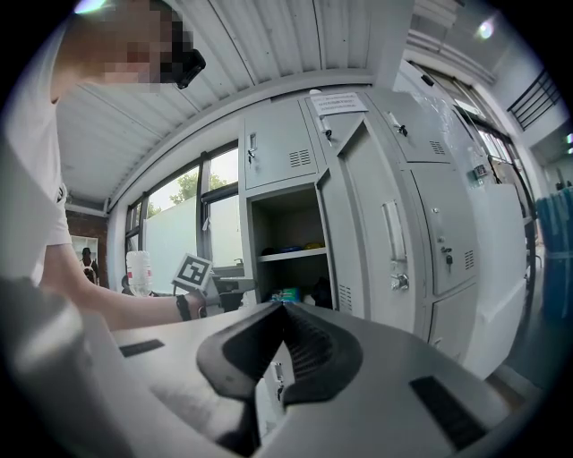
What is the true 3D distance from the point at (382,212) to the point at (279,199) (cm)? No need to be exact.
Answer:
Approximately 36 cm.
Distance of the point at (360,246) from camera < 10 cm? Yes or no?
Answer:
No.
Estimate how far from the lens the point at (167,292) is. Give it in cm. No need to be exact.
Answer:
Approximately 140 cm.
